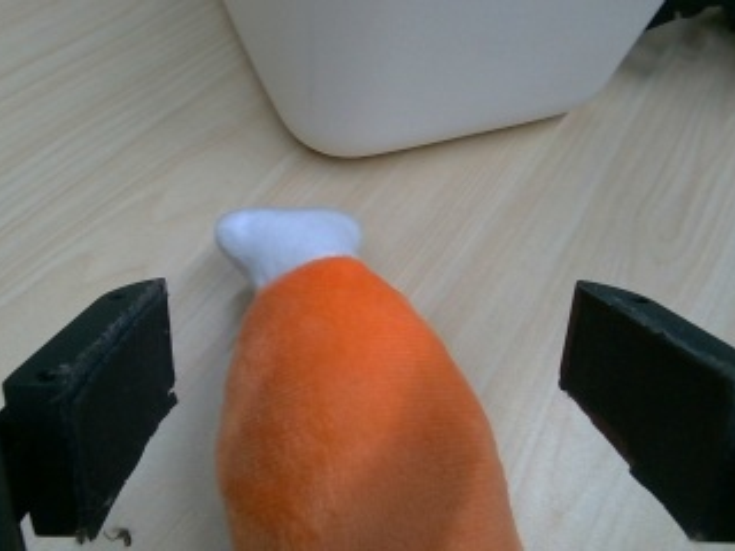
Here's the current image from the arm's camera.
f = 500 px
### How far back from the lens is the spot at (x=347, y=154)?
0.218 meters

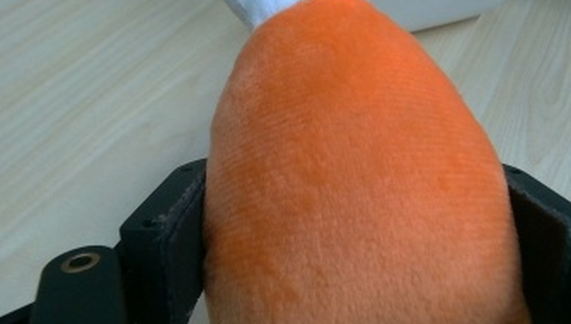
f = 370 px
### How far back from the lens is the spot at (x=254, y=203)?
0.064 meters

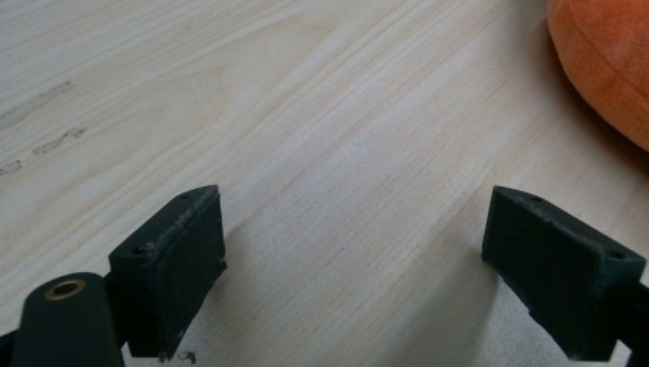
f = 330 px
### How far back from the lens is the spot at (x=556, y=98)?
0.135 meters

